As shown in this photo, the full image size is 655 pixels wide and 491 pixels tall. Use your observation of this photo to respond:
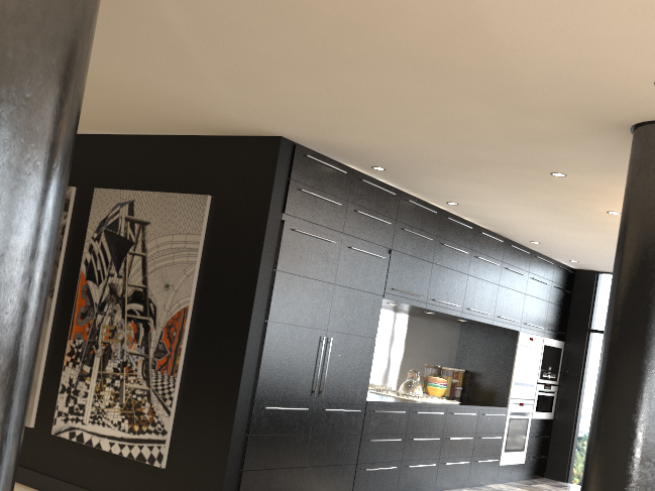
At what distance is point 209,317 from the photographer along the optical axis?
234 inches

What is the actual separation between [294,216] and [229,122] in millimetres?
762

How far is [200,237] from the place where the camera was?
6068mm

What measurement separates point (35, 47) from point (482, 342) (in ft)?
28.8

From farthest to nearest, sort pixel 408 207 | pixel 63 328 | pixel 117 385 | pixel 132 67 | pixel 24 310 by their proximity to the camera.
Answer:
1. pixel 408 207
2. pixel 63 328
3. pixel 117 385
4. pixel 132 67
5. pixel 24 310

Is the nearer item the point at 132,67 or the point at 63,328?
the point at 132,67

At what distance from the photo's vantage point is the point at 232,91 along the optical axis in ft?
16.2

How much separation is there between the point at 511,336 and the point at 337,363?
3.41m

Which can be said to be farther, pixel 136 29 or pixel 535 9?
pixel 136 29

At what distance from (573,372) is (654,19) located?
7.93m

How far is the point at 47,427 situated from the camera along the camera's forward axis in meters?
6.66

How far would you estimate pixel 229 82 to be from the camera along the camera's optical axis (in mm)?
4747

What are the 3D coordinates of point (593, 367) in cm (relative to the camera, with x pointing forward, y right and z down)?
(1041, 313, 144)

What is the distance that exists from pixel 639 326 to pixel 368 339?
3.09 m

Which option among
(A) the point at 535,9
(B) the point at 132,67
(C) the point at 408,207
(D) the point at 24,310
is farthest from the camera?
(C) the point at 408,207

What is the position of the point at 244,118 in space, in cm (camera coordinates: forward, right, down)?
(554, -51, -78)

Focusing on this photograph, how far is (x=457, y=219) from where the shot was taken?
314 inches

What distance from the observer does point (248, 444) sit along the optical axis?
5793 mm

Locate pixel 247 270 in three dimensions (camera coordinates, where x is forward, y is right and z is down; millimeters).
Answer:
(5829, -522, 167)

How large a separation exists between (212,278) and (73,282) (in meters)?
1.39

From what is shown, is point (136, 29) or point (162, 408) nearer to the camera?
point (136, 29)

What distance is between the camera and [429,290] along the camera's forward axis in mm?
7659

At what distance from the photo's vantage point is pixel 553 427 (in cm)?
1044
